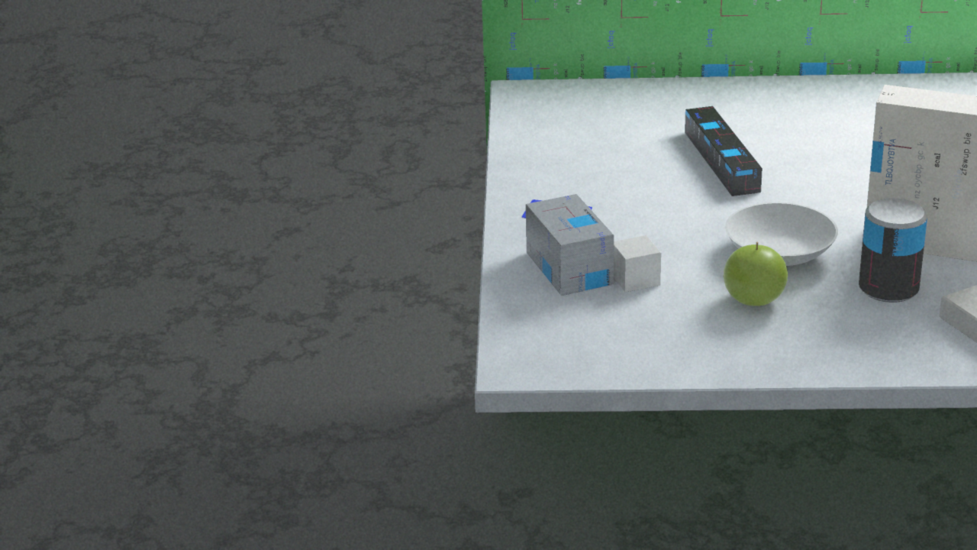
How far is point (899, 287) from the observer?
7.093 feet

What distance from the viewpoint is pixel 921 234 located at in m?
2.138

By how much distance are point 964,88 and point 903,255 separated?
668 millimetres

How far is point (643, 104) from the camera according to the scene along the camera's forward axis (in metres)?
2.693

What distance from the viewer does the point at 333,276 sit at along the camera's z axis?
11.418 feet

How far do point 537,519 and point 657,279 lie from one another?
2.319 ft

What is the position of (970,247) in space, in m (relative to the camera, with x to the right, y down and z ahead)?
(0.612, -0.034, 2.250)

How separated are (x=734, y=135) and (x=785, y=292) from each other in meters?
0.369

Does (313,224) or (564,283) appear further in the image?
(313,224)

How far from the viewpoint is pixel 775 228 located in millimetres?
2327

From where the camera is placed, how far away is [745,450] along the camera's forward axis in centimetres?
294.6

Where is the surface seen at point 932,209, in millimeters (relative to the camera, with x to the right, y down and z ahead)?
(562, -83, 2243)

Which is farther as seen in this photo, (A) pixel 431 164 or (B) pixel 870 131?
(A) pixel 431 164

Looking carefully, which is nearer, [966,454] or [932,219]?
[932,219]

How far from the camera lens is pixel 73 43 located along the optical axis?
453.7 cm

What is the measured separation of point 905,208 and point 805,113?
52.0 cm

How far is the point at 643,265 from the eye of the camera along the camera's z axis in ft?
7.232
